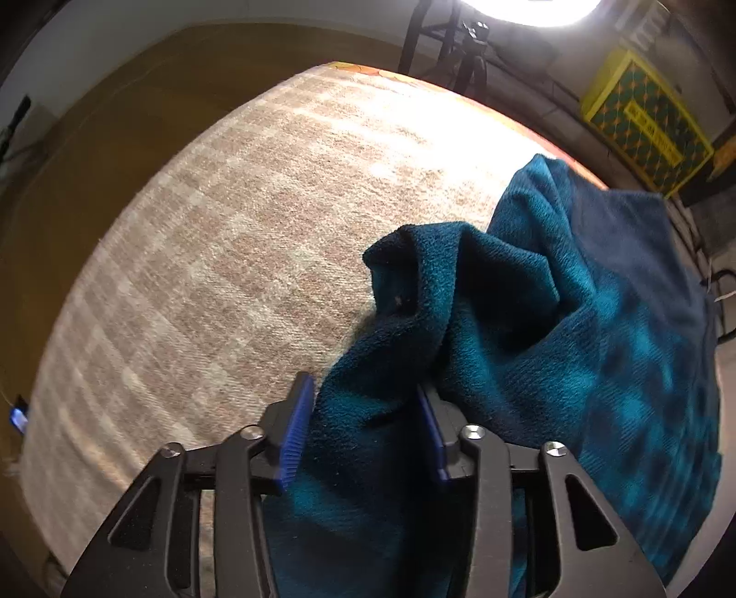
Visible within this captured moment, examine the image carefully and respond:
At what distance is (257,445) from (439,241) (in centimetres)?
8.6

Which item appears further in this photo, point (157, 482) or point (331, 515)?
point (331, 515)

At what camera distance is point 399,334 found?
0.092 meters

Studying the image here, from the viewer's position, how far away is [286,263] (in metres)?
0.155

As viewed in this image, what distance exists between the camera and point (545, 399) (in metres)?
0.090

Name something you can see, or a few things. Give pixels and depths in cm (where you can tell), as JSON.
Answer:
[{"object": "yellow box", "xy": [644, 120]}, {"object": "garment", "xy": [528, 322], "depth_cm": 11.0}, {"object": "tripod", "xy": [468, 50]}]

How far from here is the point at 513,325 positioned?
0.367 ft

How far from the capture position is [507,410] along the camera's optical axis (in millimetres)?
93

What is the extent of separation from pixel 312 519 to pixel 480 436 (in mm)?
70

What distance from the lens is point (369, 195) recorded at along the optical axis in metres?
0.174

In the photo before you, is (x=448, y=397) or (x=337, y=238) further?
(x=337, y=238)

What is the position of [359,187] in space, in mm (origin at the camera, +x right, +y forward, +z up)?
(-3, 176, 77)

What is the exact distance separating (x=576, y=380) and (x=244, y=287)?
173 mm

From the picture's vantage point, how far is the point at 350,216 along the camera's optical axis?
0.552ft

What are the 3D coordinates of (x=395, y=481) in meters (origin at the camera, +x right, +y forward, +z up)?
(0.011, 0.089, -0.065)

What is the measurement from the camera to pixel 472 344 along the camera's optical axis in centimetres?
10.2

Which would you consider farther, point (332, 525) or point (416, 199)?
point (416, 199)

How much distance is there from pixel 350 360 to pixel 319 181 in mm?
131
